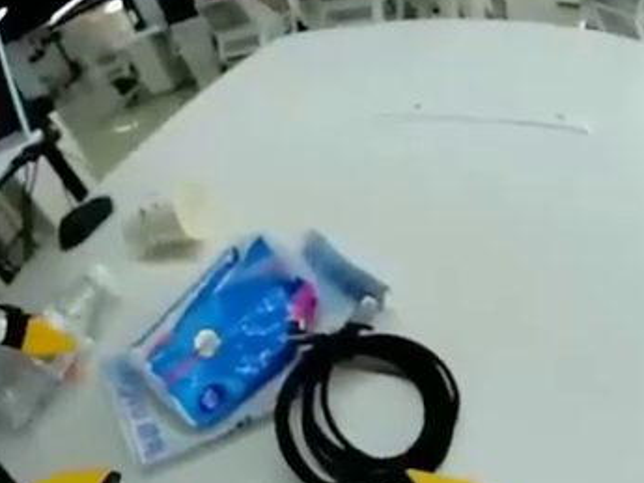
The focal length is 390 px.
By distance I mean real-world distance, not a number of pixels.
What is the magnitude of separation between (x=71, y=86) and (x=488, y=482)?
515.5cm

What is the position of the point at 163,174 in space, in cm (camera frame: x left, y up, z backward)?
(23.5, 10.6, -55.7)

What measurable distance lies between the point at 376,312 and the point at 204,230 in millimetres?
225

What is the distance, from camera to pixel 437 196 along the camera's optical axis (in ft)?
1.21

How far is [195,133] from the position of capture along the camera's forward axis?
0.65 metres

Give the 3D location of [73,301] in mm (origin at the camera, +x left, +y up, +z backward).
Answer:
(222, -50, -303)

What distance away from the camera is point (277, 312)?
11.05 inches

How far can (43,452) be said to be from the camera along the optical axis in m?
0.24

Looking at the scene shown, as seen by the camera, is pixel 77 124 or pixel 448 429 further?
pixel 77 124

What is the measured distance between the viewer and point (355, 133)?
1.627 feet

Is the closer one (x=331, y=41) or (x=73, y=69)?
(x=331, y=41)

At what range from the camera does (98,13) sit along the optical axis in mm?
3574

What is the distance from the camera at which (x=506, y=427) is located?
19.9 cm

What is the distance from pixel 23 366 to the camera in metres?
0.32

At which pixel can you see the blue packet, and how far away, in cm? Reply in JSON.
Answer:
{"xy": [226, 342], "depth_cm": 26.8}

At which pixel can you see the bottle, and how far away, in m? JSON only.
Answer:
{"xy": [45, 357], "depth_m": 0.262}

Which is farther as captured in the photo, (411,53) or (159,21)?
(159,21)

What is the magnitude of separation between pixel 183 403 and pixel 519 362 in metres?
0.23

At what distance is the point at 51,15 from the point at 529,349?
17.975 ft

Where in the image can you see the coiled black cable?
(363, 409)
